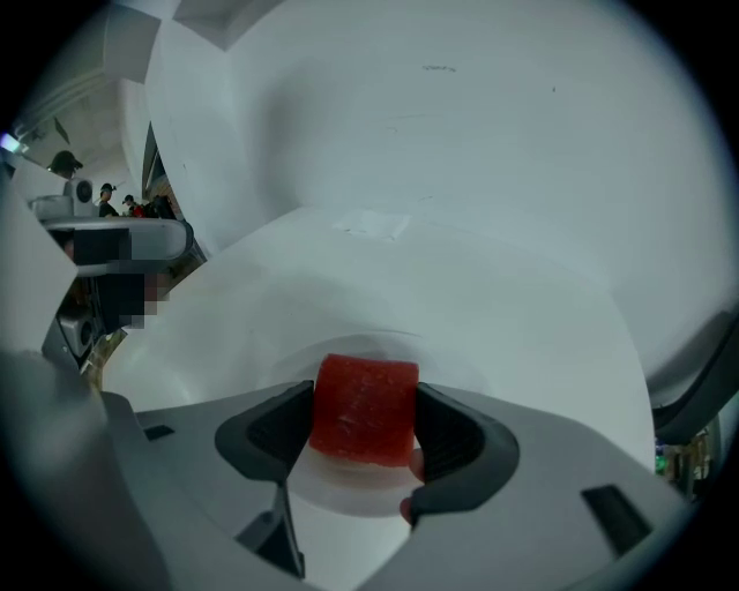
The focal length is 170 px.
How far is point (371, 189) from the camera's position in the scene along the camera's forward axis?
33.9 centimetres

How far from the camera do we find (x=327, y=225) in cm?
34.1

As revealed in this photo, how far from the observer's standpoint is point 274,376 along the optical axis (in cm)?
13.7

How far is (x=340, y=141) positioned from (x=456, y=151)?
0.23 m

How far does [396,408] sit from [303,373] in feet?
0.28

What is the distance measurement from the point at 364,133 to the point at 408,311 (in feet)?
1.10

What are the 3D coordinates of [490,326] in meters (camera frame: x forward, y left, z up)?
(0.172, -0.135, -0.034)

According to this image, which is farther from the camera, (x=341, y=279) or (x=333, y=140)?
(x=333, y=140)

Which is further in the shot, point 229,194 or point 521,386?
point 229,194

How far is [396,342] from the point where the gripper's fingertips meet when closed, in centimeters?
6.5

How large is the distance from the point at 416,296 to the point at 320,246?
184 millimetres

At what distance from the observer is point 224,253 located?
301 millimetres

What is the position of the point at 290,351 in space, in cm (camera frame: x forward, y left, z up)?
(15.6, 7.6, -5.4)

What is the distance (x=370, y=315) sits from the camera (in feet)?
0.61

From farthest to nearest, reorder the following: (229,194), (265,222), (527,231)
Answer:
(265,222)
(229,194)
(527,231)

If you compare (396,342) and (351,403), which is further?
(396,342)

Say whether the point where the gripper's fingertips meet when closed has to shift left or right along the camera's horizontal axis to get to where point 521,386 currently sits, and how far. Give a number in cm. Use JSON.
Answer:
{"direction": "right", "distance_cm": 15.1}

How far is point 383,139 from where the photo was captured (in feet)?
0.84

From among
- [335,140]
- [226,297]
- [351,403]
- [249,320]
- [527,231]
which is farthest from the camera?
[335,140]

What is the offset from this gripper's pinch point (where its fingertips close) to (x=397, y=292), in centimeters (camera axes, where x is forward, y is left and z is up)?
(10.2, -4.1, 5.7)

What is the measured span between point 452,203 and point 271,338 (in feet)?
1.17

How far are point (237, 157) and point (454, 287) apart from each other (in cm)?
70.6

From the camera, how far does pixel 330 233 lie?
31.6 cm

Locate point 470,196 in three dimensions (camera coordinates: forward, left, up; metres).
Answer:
(0.260, -0.180, 0.176)

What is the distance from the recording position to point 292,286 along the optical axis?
0.22 metres

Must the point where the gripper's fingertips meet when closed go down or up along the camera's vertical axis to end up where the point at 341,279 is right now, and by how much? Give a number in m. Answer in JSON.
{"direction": "up", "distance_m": 0.074}

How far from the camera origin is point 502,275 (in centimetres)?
22.5
